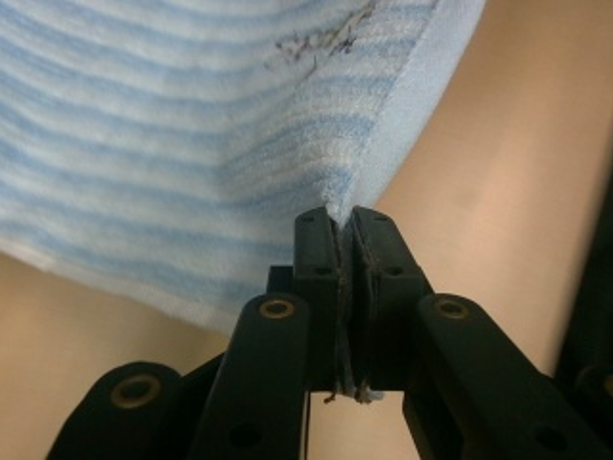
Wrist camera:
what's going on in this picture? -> a black robotic gripper is pinching the corner of a blue and white striped towel over a plain tan surface.
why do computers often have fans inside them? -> fans move hot air away so the parts don't overheat.
Between the towel at [184, 144] and the spot at pixel [60, 217], how far is it, in centimetres? A rough figure will do. -> 8
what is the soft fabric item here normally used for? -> drying things off
depth check: the spot at pixel [60, 217] vs the spot at pixel [395, 334], which is farther -> spot at pixel [60, 217]
how far is it the spot at pixel [39, 39] to the spot at pixel [435, 307]
Use centimetres. A rough figure will do. -> 29
How far off is the spot at pixel [39, 39] from whoever took this picture, in centimetres? A rough figure will do. -> 25
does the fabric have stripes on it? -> yes, it does
